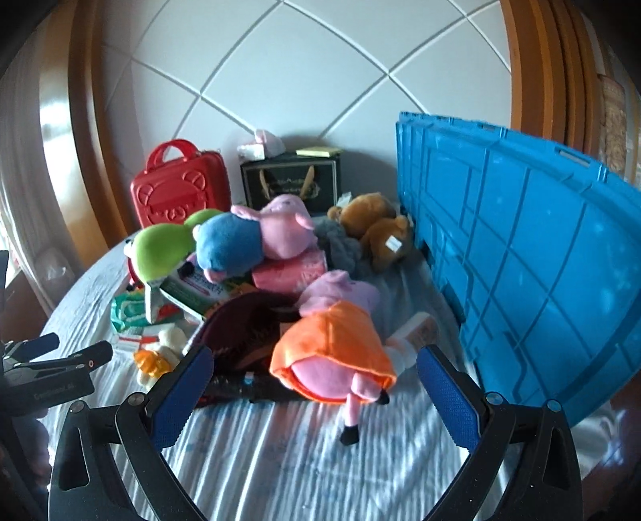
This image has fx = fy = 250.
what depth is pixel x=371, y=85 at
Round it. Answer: 57 centimetres
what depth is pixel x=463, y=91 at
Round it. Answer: 52 centimetres
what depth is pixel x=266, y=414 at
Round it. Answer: 26 centimetres
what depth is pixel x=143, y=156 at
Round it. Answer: 73 centimetres
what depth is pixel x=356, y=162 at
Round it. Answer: 74 centimetres
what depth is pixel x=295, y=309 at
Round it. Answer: 35 centimetres
